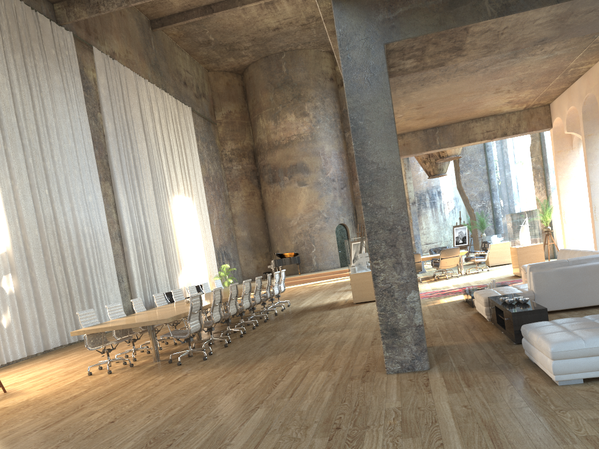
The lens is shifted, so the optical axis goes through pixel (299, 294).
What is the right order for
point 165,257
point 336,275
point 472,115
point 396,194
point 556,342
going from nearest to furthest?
point 556,342 → point 396,194 → point 472,115 → point 165,257 → point 336,275

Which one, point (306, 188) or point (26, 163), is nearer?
point (26, 163)

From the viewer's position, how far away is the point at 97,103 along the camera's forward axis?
15929 mm

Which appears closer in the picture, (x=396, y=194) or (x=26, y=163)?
(x=396, y=194)

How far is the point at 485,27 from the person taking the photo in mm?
4983

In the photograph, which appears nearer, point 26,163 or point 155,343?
point 155,343

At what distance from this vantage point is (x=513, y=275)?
42.4 ft

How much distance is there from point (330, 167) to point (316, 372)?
2202cm

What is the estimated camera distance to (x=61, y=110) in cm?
1376

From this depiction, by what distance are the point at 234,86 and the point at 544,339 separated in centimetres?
2664

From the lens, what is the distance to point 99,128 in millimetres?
15849

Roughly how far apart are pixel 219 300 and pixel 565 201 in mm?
8442

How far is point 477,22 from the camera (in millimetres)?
4842

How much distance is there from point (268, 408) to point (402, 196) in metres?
2.45

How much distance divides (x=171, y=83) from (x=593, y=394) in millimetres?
21925

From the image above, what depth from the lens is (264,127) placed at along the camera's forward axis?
26897mm

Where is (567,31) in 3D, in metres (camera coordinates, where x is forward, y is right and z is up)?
(5.45, 2.84, 2.79)

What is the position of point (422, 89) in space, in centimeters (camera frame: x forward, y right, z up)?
(891, 214, 354)

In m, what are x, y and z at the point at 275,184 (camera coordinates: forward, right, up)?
(27.02, -1.25, 5.76)

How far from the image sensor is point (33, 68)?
42.2 ft

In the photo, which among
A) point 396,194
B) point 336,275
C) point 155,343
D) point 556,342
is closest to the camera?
point 556,342

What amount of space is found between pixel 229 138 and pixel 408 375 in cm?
2450

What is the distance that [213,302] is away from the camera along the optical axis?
8.68 meters
